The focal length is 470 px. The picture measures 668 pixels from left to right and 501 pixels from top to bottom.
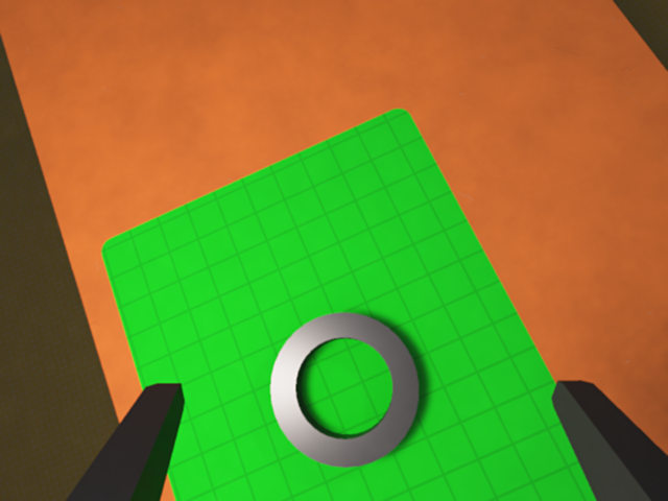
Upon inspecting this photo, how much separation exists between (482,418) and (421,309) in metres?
0.097

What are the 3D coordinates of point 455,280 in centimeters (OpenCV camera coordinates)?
(10.3, 2.5, 39.3)

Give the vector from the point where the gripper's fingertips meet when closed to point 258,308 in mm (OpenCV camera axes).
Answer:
(-73, 26, 324)

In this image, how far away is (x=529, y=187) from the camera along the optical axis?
404 mm

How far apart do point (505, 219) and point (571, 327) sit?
10.2cm

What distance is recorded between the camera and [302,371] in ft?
1.265

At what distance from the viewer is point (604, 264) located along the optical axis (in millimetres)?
382

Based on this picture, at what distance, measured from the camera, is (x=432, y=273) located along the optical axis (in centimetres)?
39.7

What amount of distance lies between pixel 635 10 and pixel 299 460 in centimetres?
132.4

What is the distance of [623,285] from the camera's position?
0.377m

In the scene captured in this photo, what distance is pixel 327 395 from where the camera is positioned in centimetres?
38.4

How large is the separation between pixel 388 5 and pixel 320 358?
1.143 ft

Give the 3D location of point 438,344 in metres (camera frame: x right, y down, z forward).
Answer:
(0.086, 0.078, 0.383)

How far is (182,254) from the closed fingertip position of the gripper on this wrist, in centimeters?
37.5

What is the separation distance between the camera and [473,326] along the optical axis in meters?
0.383

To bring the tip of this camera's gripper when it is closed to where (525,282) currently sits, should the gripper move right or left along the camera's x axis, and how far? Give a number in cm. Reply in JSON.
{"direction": "right", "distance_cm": 15.2}

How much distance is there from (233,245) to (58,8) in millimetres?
348

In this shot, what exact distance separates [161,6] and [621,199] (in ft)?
1.610

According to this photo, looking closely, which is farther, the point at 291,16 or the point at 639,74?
the point at 291,16

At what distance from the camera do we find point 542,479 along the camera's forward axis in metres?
0.351

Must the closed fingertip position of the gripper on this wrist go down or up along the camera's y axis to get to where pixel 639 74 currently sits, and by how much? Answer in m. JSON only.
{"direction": "up", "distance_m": 0.182}

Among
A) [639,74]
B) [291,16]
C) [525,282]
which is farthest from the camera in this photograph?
[291,16]

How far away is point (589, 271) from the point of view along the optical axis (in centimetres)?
38.2

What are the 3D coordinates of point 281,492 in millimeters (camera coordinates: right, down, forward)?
(-42, 193, 372)

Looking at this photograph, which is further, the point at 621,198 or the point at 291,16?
the point at 291,16

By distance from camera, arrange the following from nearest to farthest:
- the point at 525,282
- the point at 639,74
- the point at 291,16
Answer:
the point at 525,282 < the point at 639,74 < the point at 291,16
